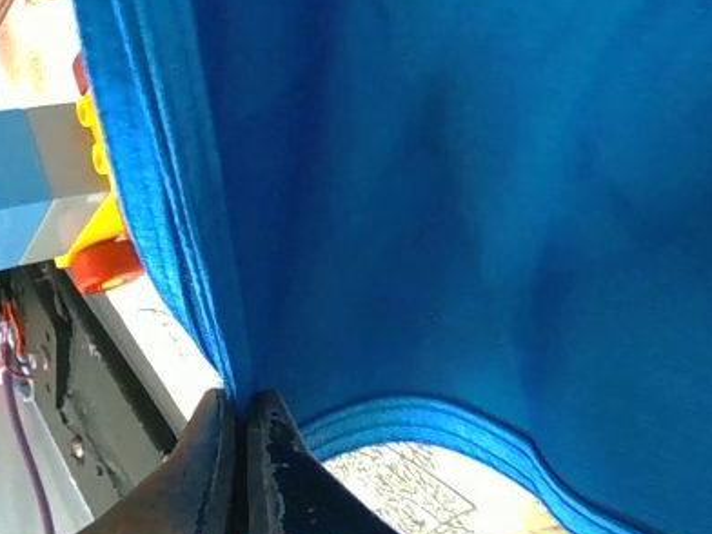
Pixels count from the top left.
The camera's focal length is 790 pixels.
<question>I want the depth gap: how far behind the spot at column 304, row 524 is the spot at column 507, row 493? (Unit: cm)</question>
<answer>About 9.3 centimetres.</answer>
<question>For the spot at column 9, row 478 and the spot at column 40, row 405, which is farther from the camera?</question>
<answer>the spot at column 9, row 478</answer>
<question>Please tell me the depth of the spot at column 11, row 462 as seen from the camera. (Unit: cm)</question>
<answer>I'd estimate 61.0 centimetres.</answer>
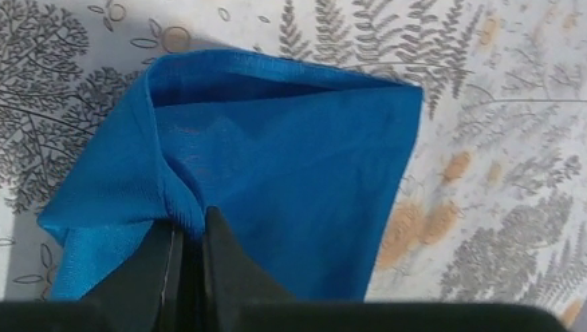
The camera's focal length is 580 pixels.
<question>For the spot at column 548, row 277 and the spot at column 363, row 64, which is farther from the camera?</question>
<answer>the spot at column 548, row 277</answer>
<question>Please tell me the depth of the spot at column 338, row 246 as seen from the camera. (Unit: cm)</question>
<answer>I'd estimate 27.6 centimetres.</answer>
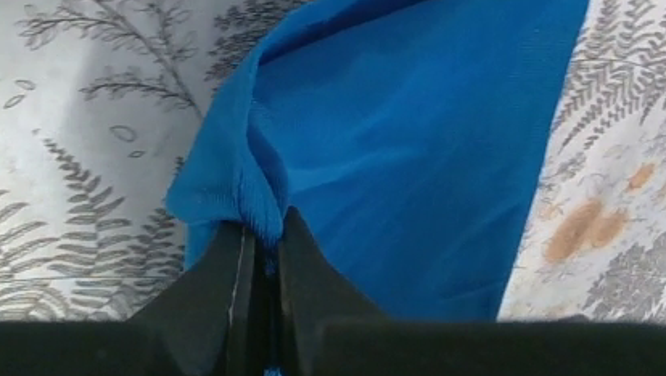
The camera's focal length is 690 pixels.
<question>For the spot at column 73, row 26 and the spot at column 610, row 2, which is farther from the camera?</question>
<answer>the spot at column 610, row 2</answer>
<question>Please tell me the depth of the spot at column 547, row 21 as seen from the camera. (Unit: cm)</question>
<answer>I'd estimate 26.7 centimetres.</answer>
